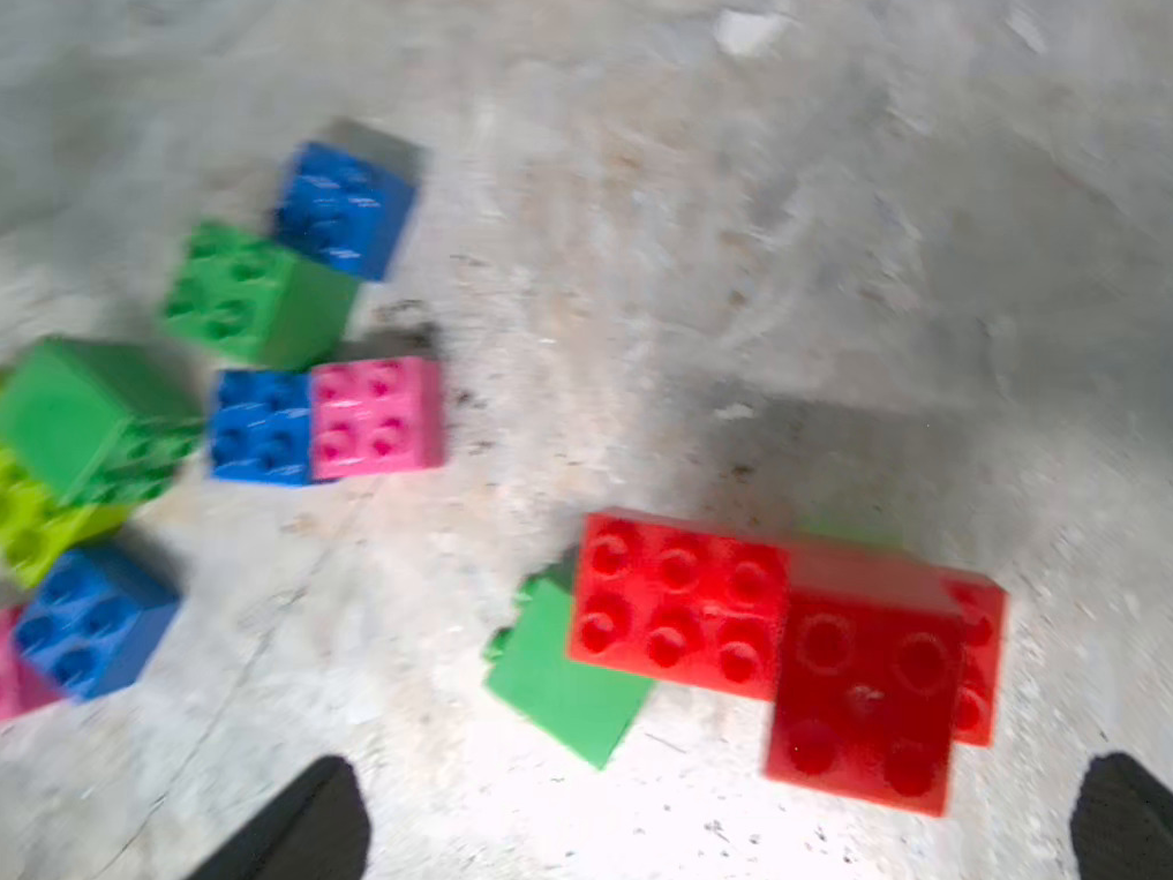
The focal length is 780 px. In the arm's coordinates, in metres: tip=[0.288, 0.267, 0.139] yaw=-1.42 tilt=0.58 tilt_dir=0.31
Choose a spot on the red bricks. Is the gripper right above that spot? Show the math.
Red bricks: pixel (677, 621)
Spot straight below the gripper: (742, 643)
Offset right in the picture: about -0.015 m
Offset up in the picture: about 0.003 m
Picture right, in the arm's axes = (cos(yaw), sin(yaw)) = (cos(-1.42), sin(-1.42)) = (0.150, -0.989)
Picture up, in the arm's axes = (-sin(yaw), cos(yaw)) = (0.989, 0.150)
Move = offset right * picture right + offset up * picture up = -0.015 * (0.150, -0.989) + 0.003 * (0.989, 0.150) = (0.001, 0.015) m
New position = tip + move = (0.288, 0.267) + (0.001, 0.015) = (0.289, 0.282) m
Distance to move = sqrt(0.001^2 + 0.015^2) = 0.015 m
Lined up (within 0.02 m)? 0.015 < 0.02, so yes
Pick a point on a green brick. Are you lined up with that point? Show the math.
Green brick: pixel (568, 690)
Spot straight below the gripper: (742, 643)
Offset right in the picture: about -0.046 m
Offset up in the picture: about -0.019 m
Picture right, in the arm's axes = (cos(yaw), sin(yaw)) = (cos(-1.42), sin(-1.42)) = (0.150, -0.989)
Picture up, in the arm's axes = (-sin(yaw), cos(yaw)) = (0.989, 0.150)
Move = offset right * picture right + offset up * picture up = -0.046 * (0.150, -0.989) + (-0.019) * (0.989, 0.150) = (-0.026, 0.043) m
New position = tip + move = (0.288, 0.267) + (-0.026, 0.043) = (0.262, 0.310) m
Distance to move = sqrt((-0.026)^2 + 0.043^2) = 0.050 m
Lined up (within 0.02 m)? 0.050 >= 0.02, so no
